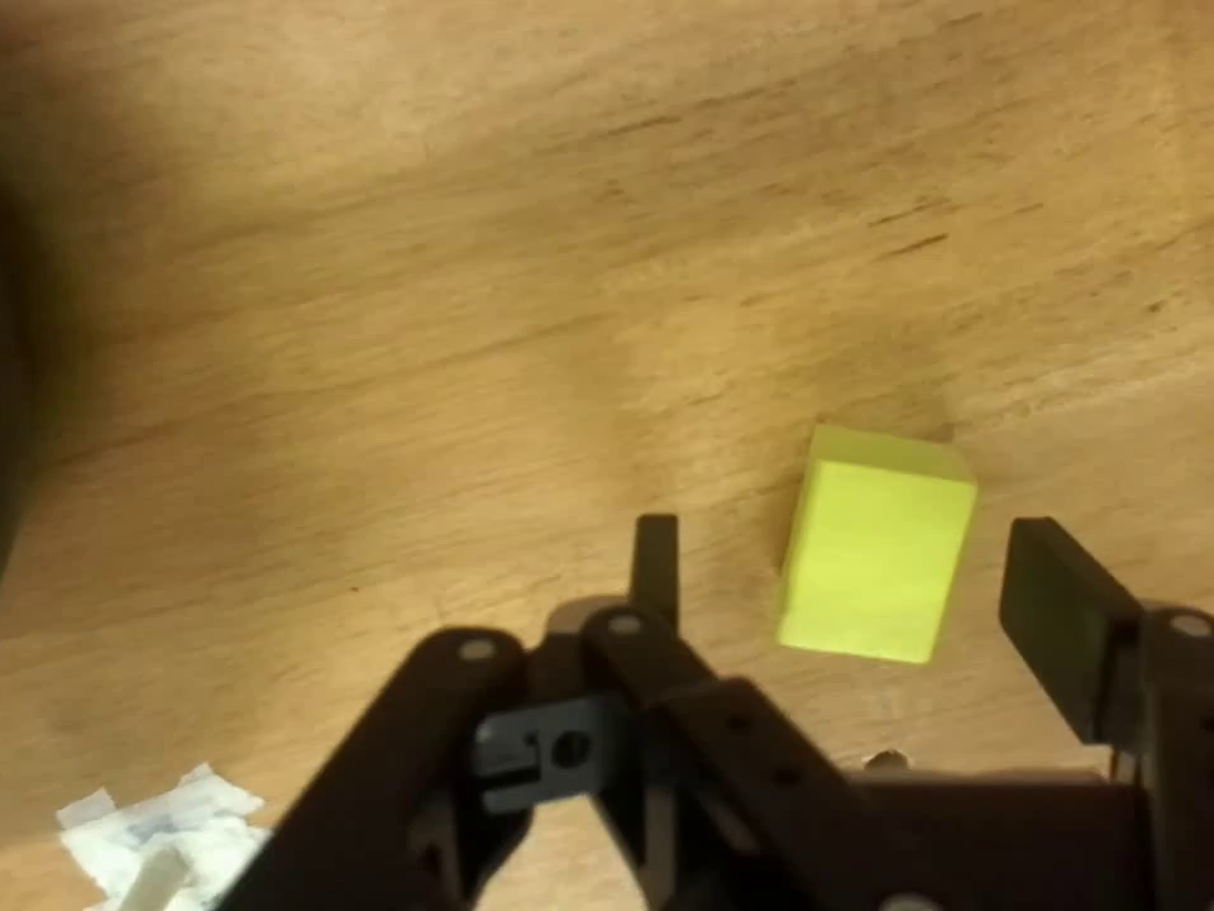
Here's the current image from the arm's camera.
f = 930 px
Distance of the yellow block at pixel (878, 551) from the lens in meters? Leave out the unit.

0.158

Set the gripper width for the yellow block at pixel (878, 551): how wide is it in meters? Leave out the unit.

0.029

